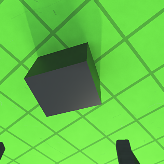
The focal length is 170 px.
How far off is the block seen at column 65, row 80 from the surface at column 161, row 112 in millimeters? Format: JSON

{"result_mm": 158}

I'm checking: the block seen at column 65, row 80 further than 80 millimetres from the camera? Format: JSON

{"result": true}

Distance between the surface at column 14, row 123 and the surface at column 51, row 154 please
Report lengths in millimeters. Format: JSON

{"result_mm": 89}

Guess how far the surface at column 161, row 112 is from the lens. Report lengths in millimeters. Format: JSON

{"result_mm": 241}

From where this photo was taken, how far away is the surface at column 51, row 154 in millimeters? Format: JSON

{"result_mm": 303}

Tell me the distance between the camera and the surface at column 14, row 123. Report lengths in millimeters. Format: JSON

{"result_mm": 266}

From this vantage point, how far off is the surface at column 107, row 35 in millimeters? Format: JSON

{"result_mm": 187}

